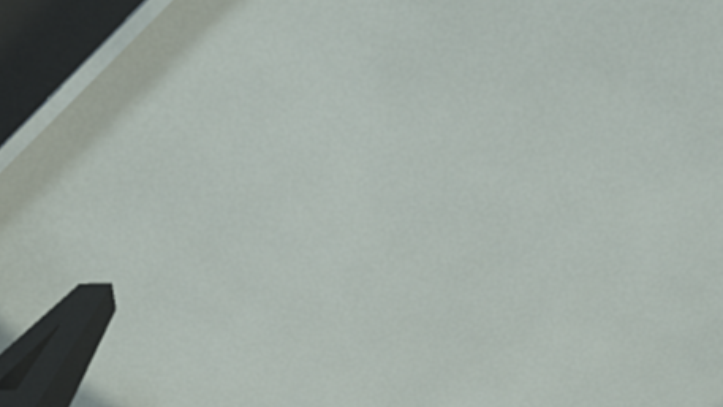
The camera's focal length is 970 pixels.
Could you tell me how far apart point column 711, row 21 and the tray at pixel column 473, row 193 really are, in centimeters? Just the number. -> 5
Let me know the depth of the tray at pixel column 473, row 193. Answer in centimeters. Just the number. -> 17
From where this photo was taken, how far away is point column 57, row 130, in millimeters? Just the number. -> 162
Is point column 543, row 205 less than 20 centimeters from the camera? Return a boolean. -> True
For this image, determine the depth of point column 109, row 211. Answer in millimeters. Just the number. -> 168
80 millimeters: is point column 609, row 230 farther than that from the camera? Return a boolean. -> True
